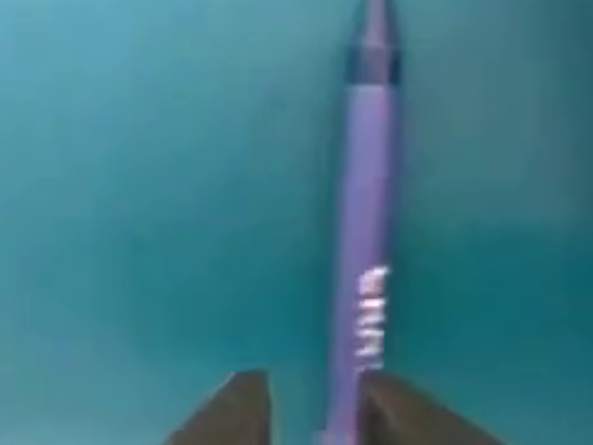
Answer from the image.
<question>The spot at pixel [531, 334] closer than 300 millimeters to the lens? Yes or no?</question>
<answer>yes</answer>
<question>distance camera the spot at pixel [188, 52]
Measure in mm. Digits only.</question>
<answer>115</answer>
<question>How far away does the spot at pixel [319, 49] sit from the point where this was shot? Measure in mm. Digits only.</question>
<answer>114</answer>
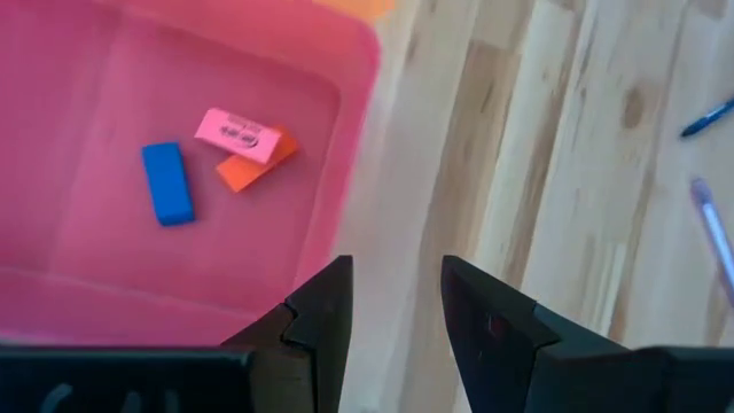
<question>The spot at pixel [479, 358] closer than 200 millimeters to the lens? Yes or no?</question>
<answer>yes</answer>
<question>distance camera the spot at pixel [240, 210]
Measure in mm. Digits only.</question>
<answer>240</answer>
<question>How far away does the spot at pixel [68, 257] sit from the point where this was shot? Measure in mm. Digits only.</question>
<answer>220</answer>
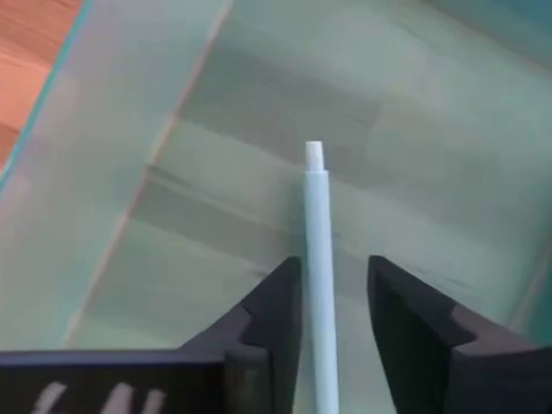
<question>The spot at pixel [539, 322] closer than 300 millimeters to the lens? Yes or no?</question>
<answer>yes</answer>
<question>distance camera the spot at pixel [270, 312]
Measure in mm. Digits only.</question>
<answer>71</answer>
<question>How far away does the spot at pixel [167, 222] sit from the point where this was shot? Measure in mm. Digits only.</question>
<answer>155</answer>
